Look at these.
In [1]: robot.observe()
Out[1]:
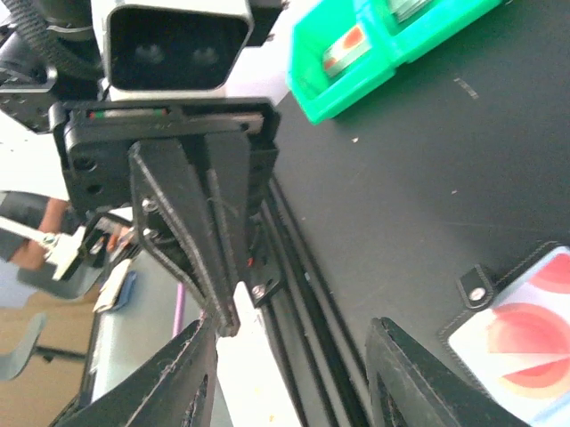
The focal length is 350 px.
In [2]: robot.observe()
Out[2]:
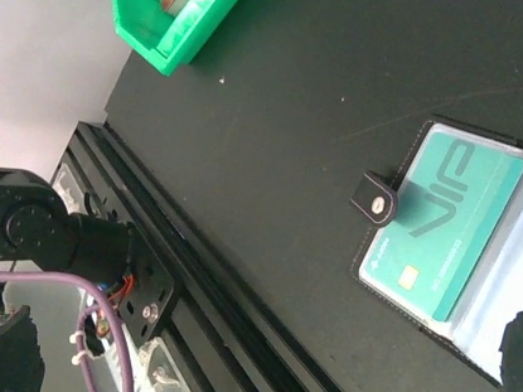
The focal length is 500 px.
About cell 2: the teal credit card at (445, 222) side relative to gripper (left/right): right
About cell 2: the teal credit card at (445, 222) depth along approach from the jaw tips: 5.4 inches
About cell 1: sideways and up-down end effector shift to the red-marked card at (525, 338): right: 5.6 inches and down: 3.4 inches
